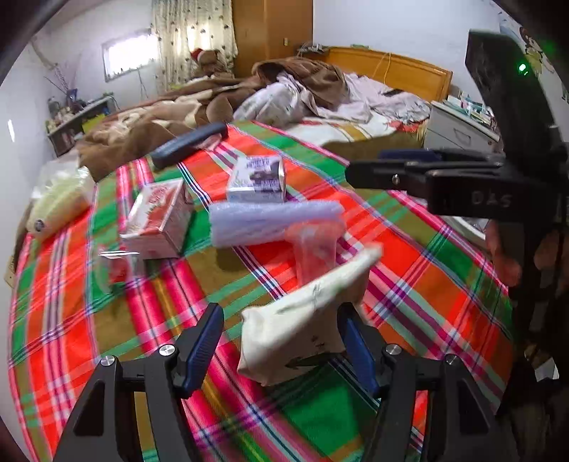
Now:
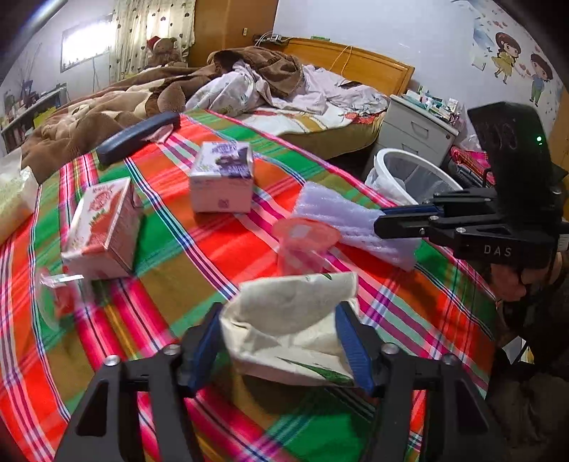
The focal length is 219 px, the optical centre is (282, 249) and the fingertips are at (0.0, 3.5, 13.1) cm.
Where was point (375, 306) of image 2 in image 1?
[390, 296]
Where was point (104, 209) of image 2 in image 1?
[160, 202]
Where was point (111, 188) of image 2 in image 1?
[166, 186]
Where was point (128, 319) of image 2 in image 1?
[172, 289]
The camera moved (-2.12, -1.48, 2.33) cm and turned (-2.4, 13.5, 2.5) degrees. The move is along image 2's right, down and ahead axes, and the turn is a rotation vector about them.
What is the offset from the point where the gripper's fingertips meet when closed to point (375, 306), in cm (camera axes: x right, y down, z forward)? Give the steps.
Match in image 1: (390, 296)
Lens distortion: noticeable, but triangulation still works here
Corrected for the turn = (390, 296) rotated by (2.4, -13.5, -2.5) degrees = (333, 280)
Parallax in x = 333 − 375 = -42 px
Pixels from centre = 333 − 282 = 51 px
Depth = (focal length × move right − pixels from centre × move ahead) ÷ parallax = (219 × (-2.12) − 51 × 2.33) ÷ (-42) = (-464.28 − 118.83) ÷ (-42) = -583.11 ÷ (-42) = 13.9 cm
Right of the camera ≈ 6.5 cm
Down from the camera ≈ 4.0 cm
Offset = (right, down, depth) − fingertips = (6.5, 4.0, 13.9) − (0.0, 3.5, 13.1) = (6.5, 0.5, 0.8) cm
Would the fingertips close on that exact spot? no
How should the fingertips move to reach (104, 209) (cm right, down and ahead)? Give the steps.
Match in image 1: (160, 202)
Lens distortion: too large to triangulate
Estimated depth ≈ 11.8 cm
Right of the camera ≈ -12.9 cm
Down from the camera ≈ -2.9 cm
Offset = (right, down, depth) − fingertips = (-12.9, -2.9, 11.8) − (0.0, 3.5, 13.1) = (-12.9, -6.4, -1.3) cm
Would the fingertips close on that exact spot? no
